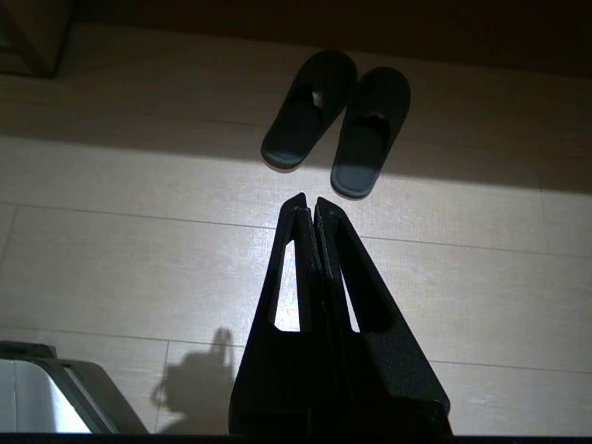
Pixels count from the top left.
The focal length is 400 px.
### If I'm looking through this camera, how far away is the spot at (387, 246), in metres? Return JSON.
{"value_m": 0.689}

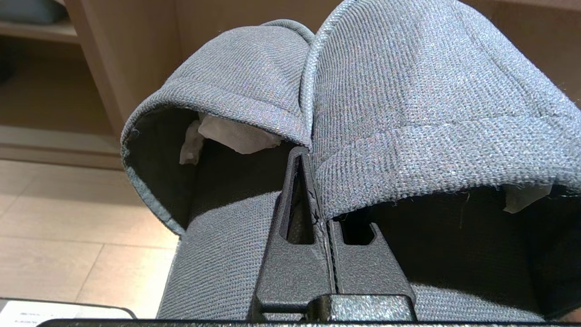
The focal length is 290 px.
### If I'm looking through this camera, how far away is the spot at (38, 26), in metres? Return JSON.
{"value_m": 0.628}

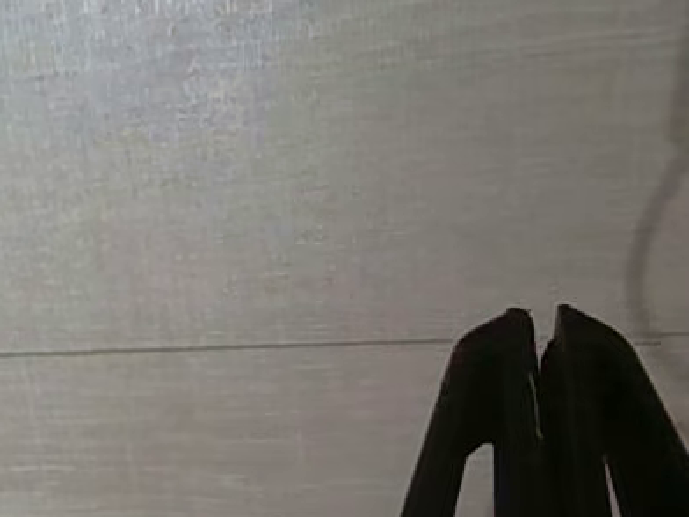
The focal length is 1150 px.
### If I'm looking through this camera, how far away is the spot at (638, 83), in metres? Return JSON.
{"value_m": 0.423}

